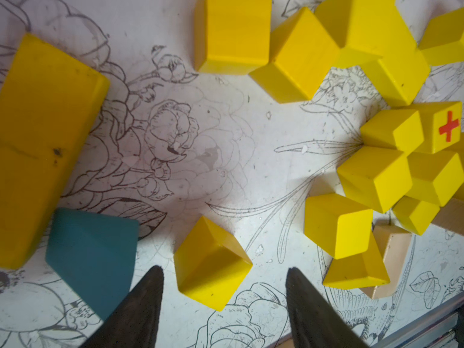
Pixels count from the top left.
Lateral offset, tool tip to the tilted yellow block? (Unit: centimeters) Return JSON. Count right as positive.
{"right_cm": -0.7}
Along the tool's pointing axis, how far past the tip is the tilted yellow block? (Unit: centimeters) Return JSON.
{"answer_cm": 0.9}
